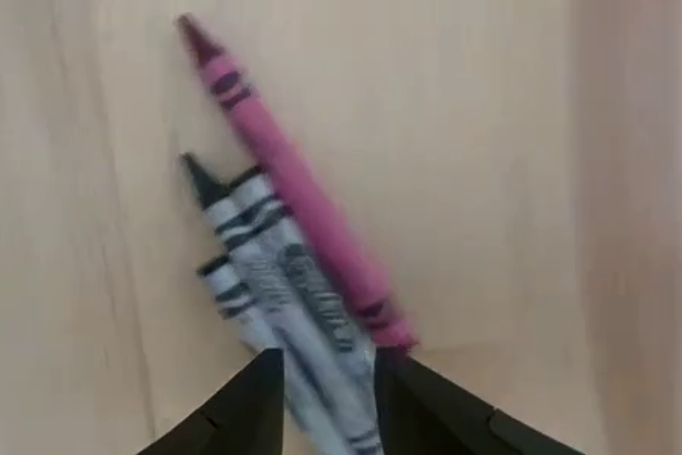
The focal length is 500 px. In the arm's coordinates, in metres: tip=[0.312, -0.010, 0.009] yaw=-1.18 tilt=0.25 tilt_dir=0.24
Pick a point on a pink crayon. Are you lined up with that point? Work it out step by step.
Pink crayon: at (349, 266)
Going straight down, the gripper lands at: (332, 355)
Gap right in the image ≈ 0.004 m
Gap up in the image ≈ 0.021 m
Image right, in the arm's axes = (cos(yaw), sin(yaw)) = (cos(-1.18), sin(-1.18)) = (0.381, -0.925)
Image up, in the arm's axes = (-sin(yaw), cos(yaw)) = (0.925, 0.381)
Move = gap right × image right + gap up × image up = 0.004 × (0.381, -0.925) + 0.021 × (0.925, 0.381) = (0.021, 0.004) m
New position = tip + move = (0.312, -0.010) + (0.021, 0.004) = (0.333, -0.006) m
Distance to move = √(0.021² + 0.004²) = 0.021 m
Lined up (within 0.02 m)? 0.021 ≥ 0.02, so no
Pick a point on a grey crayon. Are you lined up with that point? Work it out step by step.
Grey crayon: at (271, 222)
Going straight down, the gripper lands at: (332, 355)
Gap right in the image ≈ -0.014 m
Gap up in the image ≈ 0.031 m
Image right, in the arm's axes = (cos(yaw), sin(yaw)) = (cos(-1.18), sin(-1.18)) = (0.381, -0.925)
Image up, in the arm's axes = (-sin(yaw), cos(yaw)) = (0.925, 0.381)
Move = gap right × image right + gap up × image up = -0.014 × (0.381, -0.925) + 0.031 × (0.925, 0.381) = (0.023, 0.025) m
New position = tip + move = (0.312, -0.010) + (0.023, 0.025) = (0.335, 0.015) m
Distance to move = √(0.023² + 0.025²) = 0.034 m
Lined up (within 0.02 m)? 0.034 ≥ 0.02, so no
